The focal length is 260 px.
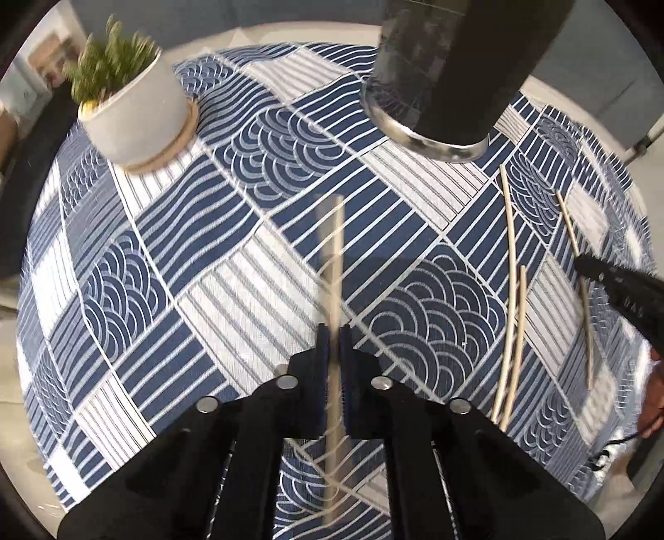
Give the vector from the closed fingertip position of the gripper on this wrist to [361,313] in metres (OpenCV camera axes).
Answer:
(0.017, -0.012, 0.003)

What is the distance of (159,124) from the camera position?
121 mm

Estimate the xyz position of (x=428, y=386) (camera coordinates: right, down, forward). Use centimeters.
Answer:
(5.5, 6.5, 12.6)

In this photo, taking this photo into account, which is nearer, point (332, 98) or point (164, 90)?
point (164, 90)

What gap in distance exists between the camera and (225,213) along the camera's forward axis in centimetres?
14.3

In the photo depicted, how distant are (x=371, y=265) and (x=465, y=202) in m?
0.085

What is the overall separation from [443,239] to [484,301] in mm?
48

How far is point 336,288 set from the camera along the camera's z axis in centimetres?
13.6

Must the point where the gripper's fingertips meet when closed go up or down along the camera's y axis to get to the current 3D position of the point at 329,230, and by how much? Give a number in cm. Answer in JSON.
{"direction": "up", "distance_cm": 5.7}

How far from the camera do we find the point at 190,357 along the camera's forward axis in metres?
0.122

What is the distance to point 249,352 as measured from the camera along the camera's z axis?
4.93 inches

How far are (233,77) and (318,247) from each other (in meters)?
0.188

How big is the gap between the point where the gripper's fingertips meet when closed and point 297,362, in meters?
0.039

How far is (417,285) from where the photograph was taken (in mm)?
139

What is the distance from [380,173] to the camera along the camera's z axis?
15.6 cm

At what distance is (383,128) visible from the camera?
165 millimetres

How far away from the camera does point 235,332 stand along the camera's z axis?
12.7 cm

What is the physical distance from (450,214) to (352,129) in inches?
3.59

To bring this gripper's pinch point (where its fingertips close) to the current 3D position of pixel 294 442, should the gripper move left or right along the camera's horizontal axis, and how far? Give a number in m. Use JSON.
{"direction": "left", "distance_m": 0.019}

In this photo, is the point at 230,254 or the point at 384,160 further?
the point at 384,160

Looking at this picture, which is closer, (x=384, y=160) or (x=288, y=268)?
(x=288, y=268)

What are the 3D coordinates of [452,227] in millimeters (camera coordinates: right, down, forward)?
(78, -28, 150)

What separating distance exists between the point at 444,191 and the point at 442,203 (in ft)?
0.035

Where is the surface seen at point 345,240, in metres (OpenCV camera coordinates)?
(0.008, -0.017, 0.143)

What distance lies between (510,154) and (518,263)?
0.359ft
